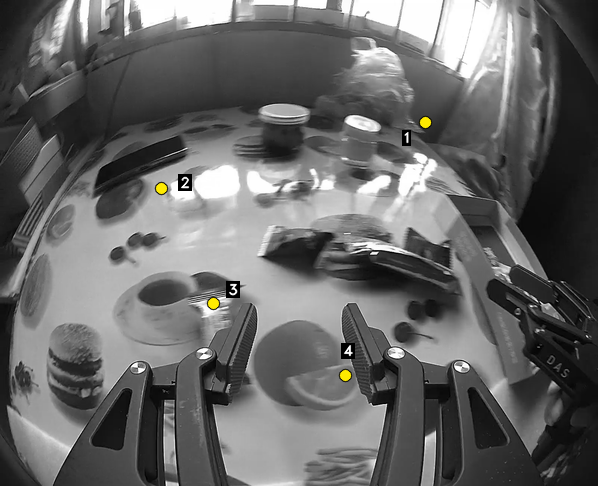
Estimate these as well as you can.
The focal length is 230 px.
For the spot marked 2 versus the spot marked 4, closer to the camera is the spot marked 4.
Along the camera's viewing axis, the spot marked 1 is 57 cm out.
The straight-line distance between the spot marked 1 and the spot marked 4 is 75 cm.
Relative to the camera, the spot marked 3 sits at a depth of 15 cm.
